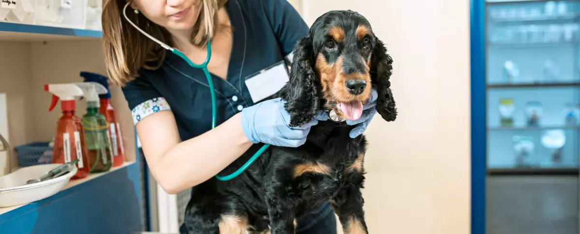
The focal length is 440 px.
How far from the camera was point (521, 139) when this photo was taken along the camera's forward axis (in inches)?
186

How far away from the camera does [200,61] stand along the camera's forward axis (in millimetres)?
1247

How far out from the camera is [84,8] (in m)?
1.36

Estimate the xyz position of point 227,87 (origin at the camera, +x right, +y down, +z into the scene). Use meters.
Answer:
(-0.18, -0.08, 1.24)

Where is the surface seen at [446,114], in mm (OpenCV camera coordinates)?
(632, -12, 1785)

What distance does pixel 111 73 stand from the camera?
46.1 inches

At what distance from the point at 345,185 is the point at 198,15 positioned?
1.95 feet

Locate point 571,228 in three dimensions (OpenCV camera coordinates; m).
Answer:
(2.04, 0.81, 3.21)

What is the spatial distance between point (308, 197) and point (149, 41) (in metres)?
0.64

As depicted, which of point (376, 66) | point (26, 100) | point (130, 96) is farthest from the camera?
point (26, 100)

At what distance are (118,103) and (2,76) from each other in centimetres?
39

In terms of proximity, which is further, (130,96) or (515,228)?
(515,228)

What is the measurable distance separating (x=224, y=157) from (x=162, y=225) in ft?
4.52

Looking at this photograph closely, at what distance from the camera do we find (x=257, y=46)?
128cm

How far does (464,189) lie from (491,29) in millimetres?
3204

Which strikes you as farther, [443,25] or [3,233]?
[443,25]

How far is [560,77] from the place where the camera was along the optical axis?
455 centimetres

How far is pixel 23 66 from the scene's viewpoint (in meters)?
1.63

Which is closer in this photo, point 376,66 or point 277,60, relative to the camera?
point 376,66

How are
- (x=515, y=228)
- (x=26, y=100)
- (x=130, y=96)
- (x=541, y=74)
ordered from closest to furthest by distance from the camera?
1. (x=130, y=96)
2. (x=26, y=100)
3. (x=515, y=228)
4. (x=541, y=74)

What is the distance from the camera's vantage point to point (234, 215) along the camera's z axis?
3.75 ft

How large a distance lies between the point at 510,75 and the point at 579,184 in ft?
4.01

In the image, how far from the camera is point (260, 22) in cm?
130
